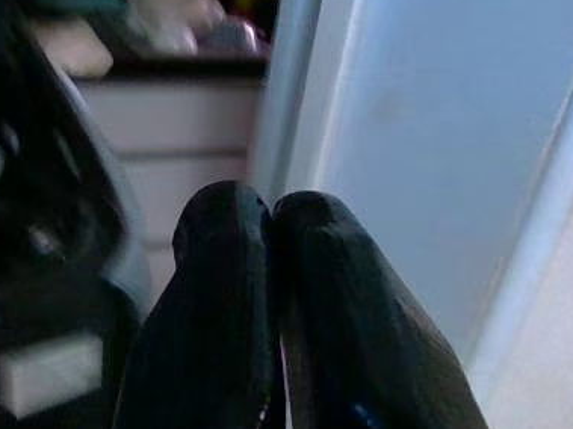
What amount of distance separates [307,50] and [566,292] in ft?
0.551

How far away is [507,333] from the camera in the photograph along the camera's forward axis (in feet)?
0.931

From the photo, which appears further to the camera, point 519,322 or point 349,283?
point 519,322

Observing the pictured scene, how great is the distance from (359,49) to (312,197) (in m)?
0.226

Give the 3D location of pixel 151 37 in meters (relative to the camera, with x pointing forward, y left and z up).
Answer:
(1.112, 0.255, 0.336)

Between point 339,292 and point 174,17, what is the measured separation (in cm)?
116.4

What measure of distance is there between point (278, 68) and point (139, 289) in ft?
0.704

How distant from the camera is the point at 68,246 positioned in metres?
0.412

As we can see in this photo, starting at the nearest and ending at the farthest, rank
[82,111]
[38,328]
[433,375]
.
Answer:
1. [433,375]
2. [38,328]
3. [82,111]

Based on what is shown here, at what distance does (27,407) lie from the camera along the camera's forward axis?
431mm

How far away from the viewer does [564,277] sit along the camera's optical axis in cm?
28.2

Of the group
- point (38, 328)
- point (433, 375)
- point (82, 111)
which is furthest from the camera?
point (82, 111)

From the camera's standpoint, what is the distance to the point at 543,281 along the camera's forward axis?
0.274m

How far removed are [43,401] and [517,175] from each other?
14.18 inches

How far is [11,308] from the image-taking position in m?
0.388

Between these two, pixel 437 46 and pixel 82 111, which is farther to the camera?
pixel 82 111

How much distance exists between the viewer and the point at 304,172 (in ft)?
1.144

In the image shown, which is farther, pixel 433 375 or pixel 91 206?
pixel 91 206

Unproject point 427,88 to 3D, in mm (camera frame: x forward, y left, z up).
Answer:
(269, -61, 55)

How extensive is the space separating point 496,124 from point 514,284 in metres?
0.068

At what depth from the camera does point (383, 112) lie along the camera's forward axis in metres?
0.294

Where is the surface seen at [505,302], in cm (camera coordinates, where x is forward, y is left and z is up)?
(26.9, -9.0, -3.6)

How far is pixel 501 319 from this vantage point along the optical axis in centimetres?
27.4
